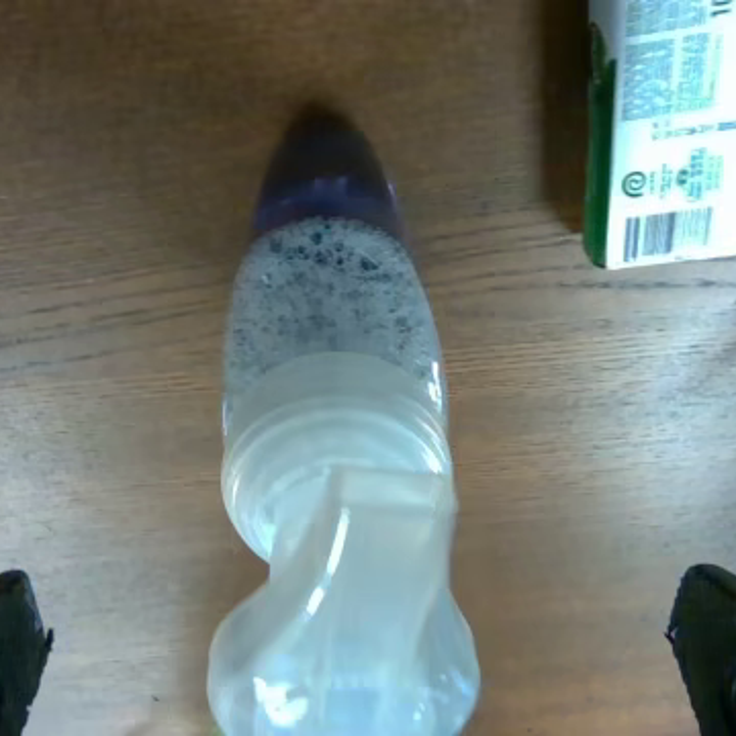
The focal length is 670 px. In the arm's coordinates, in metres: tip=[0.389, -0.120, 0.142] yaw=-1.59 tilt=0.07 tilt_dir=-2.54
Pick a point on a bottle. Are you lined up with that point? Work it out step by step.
Bottle: pixel (344, 657)
Where the gripper would land: (359, 604)
Offset right in the image ~ -0.002 m
Offset up in the image ~ -0.005 m
Image right, in the arm's axes = (cos(yaw), sin(yaw)) = (cos(-1.59), sin(-1.59)) = (-0.019, -1.000)
Image up, in the arm's axes = (-sin(yaw), cos(yaw)) = (1.000, -0.019)
Move = offset right * image right + offset up * image up = -0.002 * (-0.019, -1.000) + (-0.005) * (1.000, -0.019) = (-0.005, 0.002) m
Goal = tip + move = (0.389, -0.120) + (-0.005, 0.002) = (0.384, -0.118) m
Distance to move = sqrt((-0.005)**2 + 0.002**2) = 0.005 m
Lined up (within 0.02 m)? 0.005 < 0.02, so yes
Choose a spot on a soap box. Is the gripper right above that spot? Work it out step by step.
Soap box: pixel (698, 60)
Where the gripper would land: (359, 604)
Offset right in the image ~ 0.093 m
Offset up in the image ~ 0.063 m
Image right, in the arm's axes = (cos(yaw), sin(yaw)) = (cos(-1.59), sin(-1.59)) = (-0.019, -1.000)
Image up, in the arm's axes = (-sin(yaw), cos(yaw)) = (1.000, -0.019)
Move = offset right * image right + offset up * image up = 0.093 * (-0.019, -1.000) + 0.063 * (1.000, -0.019) = (0.061, -0.094) m
Goal = tip + move = (0.389, -0.120) + (0.061, -0.094) = (0.450, -0.214) m
Distance to move = sqrt(0.061**2 + (-0.094)**2) = 0.112 m
Lined up (within 0.02 m)? 0.112 >= 0.02, so no
